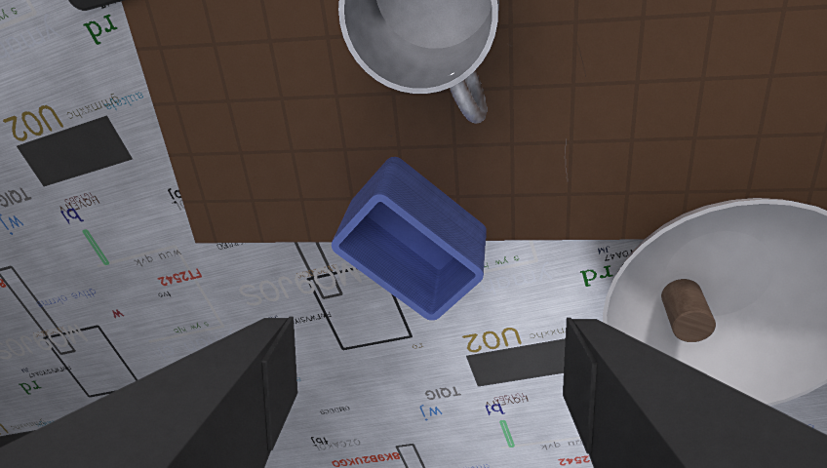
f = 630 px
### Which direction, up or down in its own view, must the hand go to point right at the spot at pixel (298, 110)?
up

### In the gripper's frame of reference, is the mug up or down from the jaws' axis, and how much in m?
0.081 m up

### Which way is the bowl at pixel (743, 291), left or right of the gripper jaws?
right

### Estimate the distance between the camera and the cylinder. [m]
0.453 m

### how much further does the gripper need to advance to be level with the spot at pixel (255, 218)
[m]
0.378 m

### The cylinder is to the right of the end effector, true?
yes

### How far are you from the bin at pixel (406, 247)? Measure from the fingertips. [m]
0.373 m

